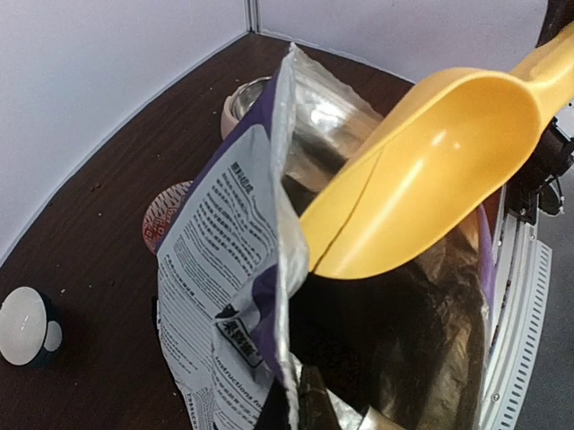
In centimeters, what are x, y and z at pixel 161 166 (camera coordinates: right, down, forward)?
(-22.4, -9.8, 47.1)

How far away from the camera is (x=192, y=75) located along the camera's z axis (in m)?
0.606

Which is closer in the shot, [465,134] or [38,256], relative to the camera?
[465,134]

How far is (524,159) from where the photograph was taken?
0.338 ft

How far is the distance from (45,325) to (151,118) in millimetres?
428

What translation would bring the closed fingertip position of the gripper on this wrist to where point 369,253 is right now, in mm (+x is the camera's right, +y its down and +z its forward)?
(31, -40, 36)

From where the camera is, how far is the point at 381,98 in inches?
22.35

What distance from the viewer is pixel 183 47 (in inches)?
23.10

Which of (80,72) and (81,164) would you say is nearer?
(80,72)

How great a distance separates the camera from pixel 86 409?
10.99 inches

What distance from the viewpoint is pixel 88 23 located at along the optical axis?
0.361 metres

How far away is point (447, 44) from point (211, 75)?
538mm

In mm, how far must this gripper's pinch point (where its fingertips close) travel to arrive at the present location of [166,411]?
305

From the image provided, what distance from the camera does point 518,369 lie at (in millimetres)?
308

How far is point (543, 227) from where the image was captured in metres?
0.421

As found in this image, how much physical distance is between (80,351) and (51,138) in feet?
1.229

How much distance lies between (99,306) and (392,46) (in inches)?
31.22

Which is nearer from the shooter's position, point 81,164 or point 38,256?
point 38,256

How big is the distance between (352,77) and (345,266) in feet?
1.942

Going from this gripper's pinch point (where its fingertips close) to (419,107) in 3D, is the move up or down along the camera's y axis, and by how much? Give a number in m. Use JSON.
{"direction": "up", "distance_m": 0.092}

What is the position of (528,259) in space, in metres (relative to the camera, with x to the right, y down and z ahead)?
(0.383, 0.058, 0.391)

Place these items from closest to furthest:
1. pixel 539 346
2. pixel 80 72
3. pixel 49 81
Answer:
pixel 539 346, pixel 49 81, pixel 80 72

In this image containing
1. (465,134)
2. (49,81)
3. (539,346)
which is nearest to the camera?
(465,134)

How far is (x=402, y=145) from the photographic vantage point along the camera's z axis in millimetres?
121

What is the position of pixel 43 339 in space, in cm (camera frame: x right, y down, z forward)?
(-31.0, 14.2, 26.4)

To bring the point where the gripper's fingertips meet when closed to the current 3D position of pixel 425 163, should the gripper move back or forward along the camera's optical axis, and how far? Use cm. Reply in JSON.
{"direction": "forward", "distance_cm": 3.2}
